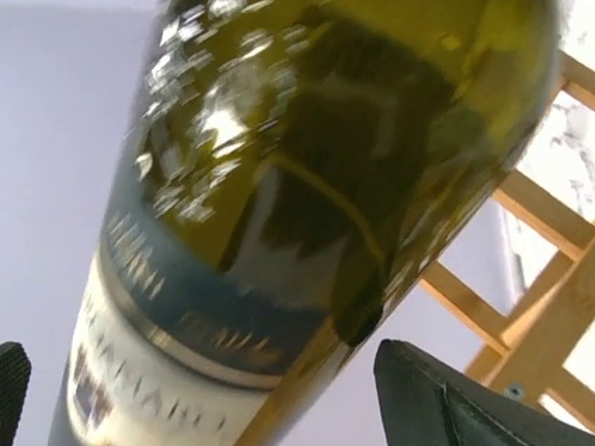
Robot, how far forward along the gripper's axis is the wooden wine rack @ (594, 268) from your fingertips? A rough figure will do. About 10 cm
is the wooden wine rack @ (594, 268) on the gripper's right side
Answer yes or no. Yes
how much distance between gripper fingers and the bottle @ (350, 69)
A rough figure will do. About 8 cm
